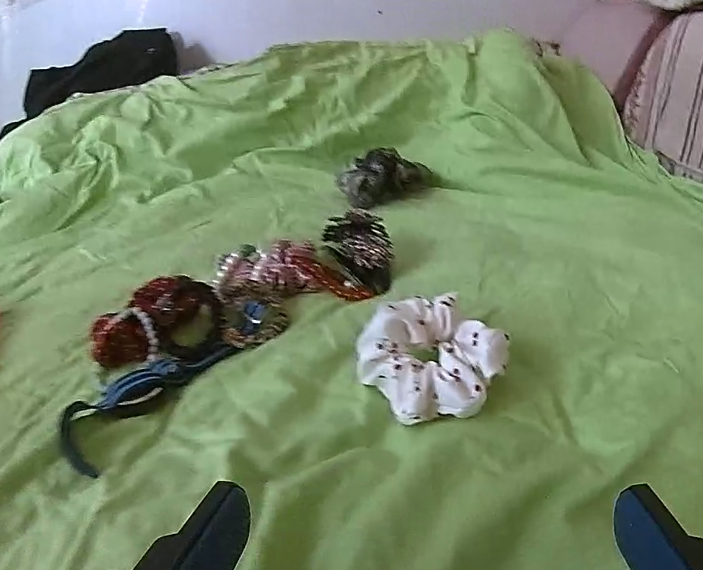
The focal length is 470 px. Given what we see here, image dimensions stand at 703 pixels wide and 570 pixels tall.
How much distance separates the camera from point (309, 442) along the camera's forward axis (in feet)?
0.786

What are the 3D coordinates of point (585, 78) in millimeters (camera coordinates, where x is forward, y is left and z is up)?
(656, -362, 356)

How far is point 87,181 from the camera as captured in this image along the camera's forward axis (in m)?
0.644

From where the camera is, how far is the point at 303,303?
0.374m

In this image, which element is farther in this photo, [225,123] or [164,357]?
[225,123]

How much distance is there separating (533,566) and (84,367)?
0.333 metres

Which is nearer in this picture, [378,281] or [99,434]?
[99,434]

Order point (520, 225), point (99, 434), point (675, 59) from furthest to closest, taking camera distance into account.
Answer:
point (675, 59) > point (520, 225) > point (99, 434)

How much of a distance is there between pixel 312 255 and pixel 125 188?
41.2 cm

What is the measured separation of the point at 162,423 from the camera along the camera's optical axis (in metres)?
0.267

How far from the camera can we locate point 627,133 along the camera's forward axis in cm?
62.2

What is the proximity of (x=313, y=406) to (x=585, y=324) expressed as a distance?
19.9 centimetres

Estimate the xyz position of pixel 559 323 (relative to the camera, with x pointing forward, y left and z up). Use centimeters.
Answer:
(31.1, -14.7, -2.5)

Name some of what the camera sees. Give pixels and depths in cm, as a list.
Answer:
- white scrunchie [432, 357]: 27.2 cm

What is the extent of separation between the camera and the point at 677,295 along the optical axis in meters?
0.326

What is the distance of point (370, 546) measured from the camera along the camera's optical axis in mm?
177

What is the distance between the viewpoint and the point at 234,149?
0.647 metres

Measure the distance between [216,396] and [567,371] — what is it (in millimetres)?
222
